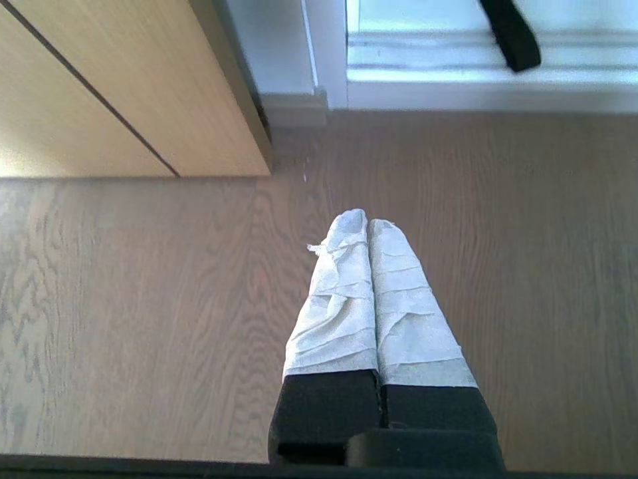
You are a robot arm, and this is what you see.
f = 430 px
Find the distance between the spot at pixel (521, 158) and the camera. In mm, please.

Close to 716mm.

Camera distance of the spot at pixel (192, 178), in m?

It's 0.75m away.

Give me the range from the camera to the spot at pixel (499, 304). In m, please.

It's 0.66m away.

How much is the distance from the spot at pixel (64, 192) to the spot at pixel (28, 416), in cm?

About 37cm, straight-line.

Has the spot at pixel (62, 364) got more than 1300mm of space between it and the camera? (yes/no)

No

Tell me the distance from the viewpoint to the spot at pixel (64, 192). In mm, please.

It's about 758mm away.

